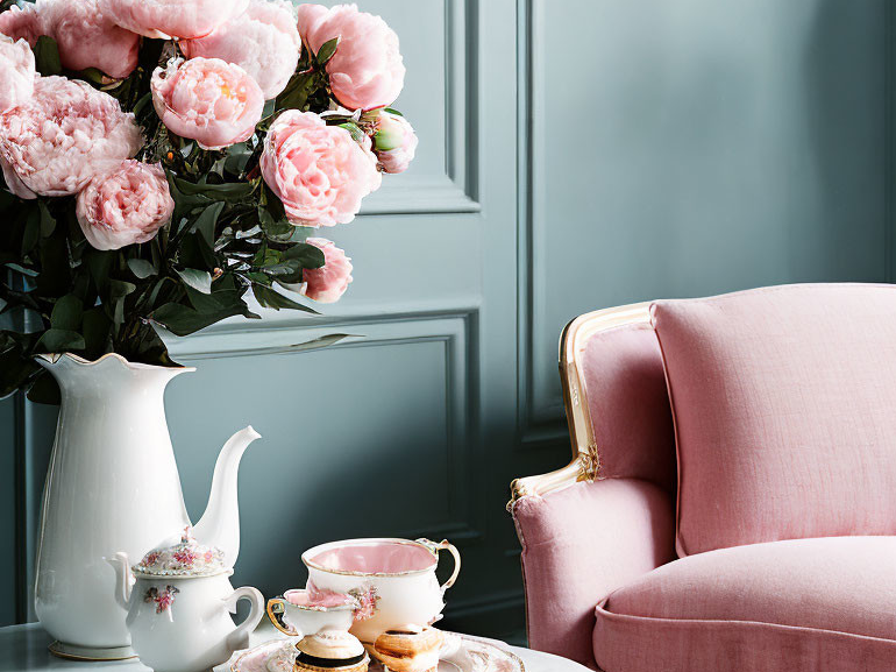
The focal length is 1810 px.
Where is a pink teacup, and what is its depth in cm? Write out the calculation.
Position in the image: (383, 580)
Edge pixels: (307, 568), (449, 587)
Span in pixels = sqrt((449 - 307)^2 + (587 - 568)^2) = 143 px
True span ≈ 11.8 cm
Depth = focal length * true span / span in pixels = 1810 * 11.8 / 143 = 149.4 cm
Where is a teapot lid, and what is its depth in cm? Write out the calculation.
Position in the image: (182, 558)
Edge pixels: (130, 568), (224, 556)
Span in pixels = sqrt((224 - 130)^2 + (568 - 556)^2) = 95 px
True span ≈ 7.7 cm
Depth = focal length * true span / span in pixels = 1810 * 7.7 / 95 = 146.7 cm
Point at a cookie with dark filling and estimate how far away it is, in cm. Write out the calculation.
Position in the image: (331, 664)
Edge pixels: (293, 663), (368, 665)
Span in pixels = sqrt((368 - 293)^2 + (665 - 663)^2) = 75 px
True span ≈ 5.9 cm
Depth = focal length * true span / span in pixels = 1810 * 5.9 / 75 = 142.4 cm
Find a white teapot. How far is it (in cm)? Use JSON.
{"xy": [183, 610], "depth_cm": 145.8}
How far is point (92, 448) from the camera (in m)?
1.53
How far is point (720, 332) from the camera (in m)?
2.12
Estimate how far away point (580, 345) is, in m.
2.13
